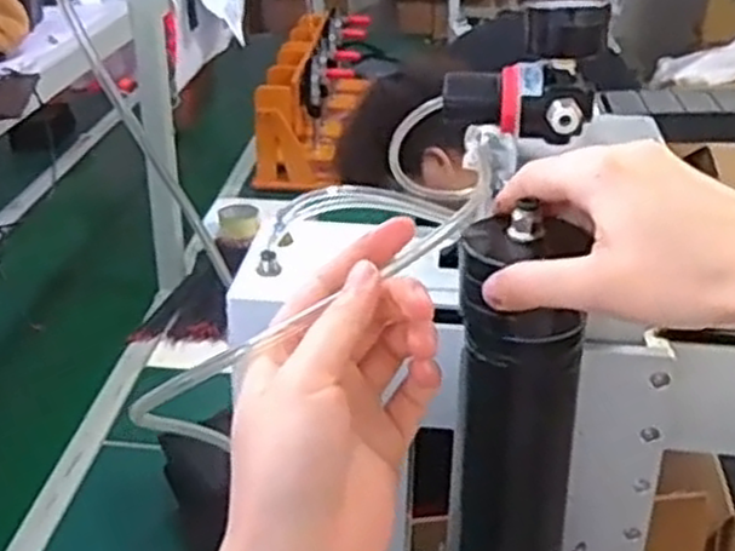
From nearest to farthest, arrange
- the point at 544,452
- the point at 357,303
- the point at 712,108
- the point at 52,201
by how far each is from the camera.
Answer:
the point at 357,303 → the point at 544,452 → the point at 712,108 → the point at 52,201

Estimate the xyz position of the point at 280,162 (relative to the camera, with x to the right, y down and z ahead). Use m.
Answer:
(-0.212, -0.274, 2.187)

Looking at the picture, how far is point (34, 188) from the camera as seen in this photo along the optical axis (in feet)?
7.459

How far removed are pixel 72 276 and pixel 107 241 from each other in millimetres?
178

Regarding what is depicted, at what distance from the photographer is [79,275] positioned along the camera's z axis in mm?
2040

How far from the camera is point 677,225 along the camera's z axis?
1.139 feet

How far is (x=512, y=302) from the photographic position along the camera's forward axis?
1.246ft

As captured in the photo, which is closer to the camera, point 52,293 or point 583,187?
point 583,187

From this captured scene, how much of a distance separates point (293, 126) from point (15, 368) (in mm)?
838

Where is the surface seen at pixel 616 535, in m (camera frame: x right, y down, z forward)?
(0.143, 0.149, 0.541)

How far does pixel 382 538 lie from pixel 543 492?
165 millimetres

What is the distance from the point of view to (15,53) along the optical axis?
109.9cm

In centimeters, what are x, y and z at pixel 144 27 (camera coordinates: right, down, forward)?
(-37.4, -41.7, 148.9)

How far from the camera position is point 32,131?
8.509 feet

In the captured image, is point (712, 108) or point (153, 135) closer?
point (712, 108)

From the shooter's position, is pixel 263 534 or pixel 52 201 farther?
pixel 52 201

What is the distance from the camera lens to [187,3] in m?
1.834

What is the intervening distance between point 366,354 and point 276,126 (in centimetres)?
183.2

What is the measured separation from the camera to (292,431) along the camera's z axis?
30.7 centimetres

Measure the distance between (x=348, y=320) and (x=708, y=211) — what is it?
0.464ft

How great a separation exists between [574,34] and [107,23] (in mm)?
1162

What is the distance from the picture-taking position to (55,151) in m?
2.626

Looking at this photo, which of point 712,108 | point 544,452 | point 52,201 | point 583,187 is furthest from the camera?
point 52,201
